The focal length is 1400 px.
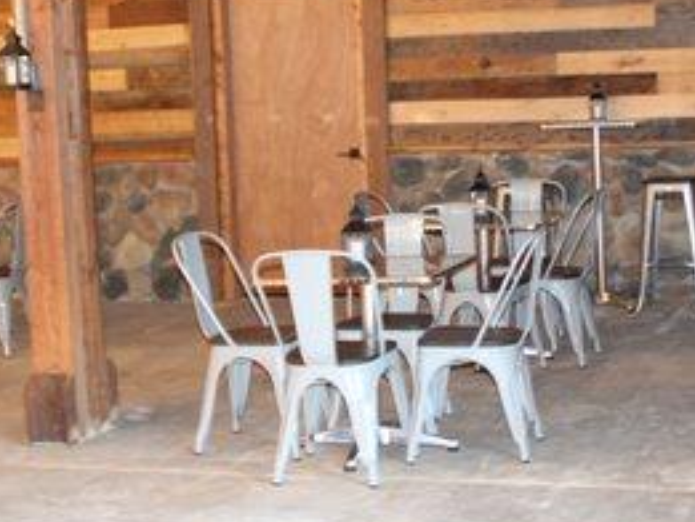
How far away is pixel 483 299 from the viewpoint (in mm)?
6127

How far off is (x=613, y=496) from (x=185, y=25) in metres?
5.66

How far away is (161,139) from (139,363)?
259cm

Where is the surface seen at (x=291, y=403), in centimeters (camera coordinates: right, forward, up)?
(-19, 495, -49)

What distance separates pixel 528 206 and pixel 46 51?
2.88 m

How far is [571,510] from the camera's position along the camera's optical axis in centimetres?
449

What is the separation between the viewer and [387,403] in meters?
6.09

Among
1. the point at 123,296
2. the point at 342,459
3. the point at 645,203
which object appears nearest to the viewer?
the point at 342,459

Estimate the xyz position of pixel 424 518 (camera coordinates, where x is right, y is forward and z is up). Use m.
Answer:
(0.25, 4.52, -0.82)

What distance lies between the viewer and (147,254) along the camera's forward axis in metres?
9.69

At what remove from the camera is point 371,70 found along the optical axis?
29.1 feet

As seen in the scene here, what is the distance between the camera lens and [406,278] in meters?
5.06

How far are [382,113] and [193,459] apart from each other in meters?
3.94

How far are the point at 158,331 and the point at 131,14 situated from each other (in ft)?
7.90

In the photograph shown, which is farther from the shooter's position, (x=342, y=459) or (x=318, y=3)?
(x=318, y=3)

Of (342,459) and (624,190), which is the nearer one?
(342,459)

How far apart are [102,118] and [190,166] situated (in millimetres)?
746

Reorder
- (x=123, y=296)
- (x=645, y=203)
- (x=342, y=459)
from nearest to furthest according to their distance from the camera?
(x=342, y=459) < (x=645, y=203) < (x=123, y=296)

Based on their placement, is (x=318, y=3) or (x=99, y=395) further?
(x=318, y=3)

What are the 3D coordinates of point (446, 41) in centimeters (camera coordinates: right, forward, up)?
(62, 874, 139)

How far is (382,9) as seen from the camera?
28.9 feet

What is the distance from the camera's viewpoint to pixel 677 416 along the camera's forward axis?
5.57 m

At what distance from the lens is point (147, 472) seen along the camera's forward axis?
528 centimetres
